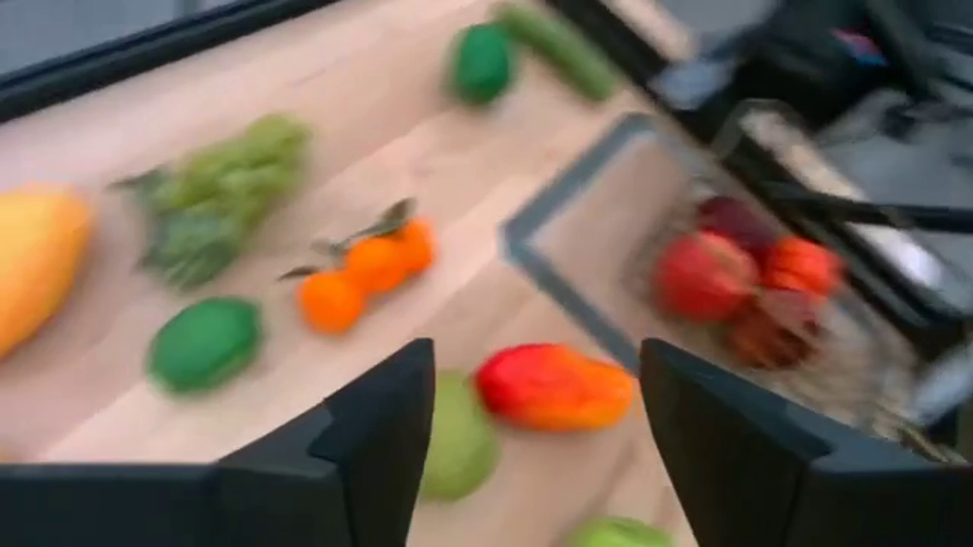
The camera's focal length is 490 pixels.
To aim the arm at the pear, jog it 3.1cm left and 13.1cm down.
The approach depth from the fingertips to the pear is about 13.9cm.
